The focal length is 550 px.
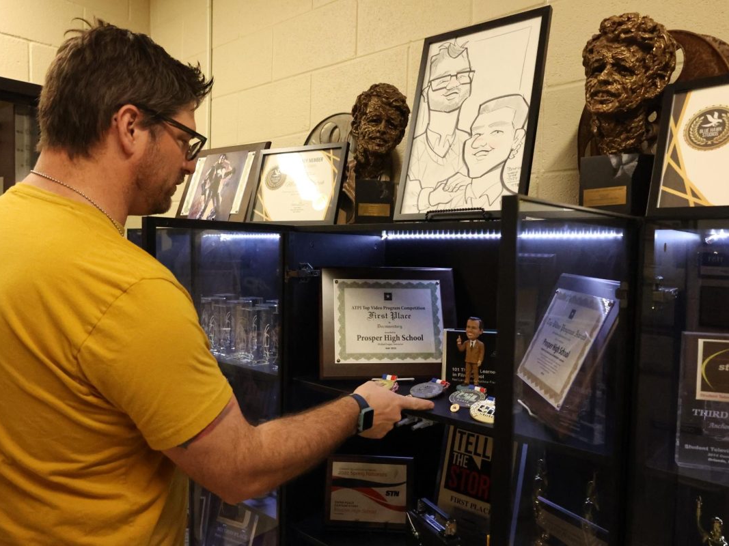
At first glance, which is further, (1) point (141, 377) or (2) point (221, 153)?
(2) point (221, 153)

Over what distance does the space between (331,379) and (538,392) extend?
72 centimetres

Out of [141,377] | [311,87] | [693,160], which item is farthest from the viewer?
[311,87]

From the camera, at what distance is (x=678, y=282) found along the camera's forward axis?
111 cm

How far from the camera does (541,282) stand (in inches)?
37.2

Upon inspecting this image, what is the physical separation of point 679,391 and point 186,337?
94cm

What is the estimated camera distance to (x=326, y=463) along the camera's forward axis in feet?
5.61

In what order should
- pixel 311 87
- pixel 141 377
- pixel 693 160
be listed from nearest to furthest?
pixel 141 377
pixel 693 160
pixel 311 87

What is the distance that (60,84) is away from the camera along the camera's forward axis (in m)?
1.02

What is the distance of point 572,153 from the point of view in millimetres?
1503

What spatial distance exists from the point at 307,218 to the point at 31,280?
3.31 ft

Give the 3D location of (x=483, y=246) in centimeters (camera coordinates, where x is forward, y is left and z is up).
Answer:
(163, -35, 8)

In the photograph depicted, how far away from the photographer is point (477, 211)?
119cm

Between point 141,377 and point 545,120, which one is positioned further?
point 545,120

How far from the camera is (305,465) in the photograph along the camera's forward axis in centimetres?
109

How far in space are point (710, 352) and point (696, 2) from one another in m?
0.83

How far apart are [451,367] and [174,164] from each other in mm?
841

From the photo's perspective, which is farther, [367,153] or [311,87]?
[311,87]

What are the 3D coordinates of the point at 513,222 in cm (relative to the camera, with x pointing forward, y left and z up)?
(86, -23, 8)

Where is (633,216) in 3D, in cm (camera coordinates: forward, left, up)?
(109, -52, 11)

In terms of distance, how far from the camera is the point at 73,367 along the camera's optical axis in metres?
0.89

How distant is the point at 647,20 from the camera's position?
113cm

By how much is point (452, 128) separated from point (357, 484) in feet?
3.53
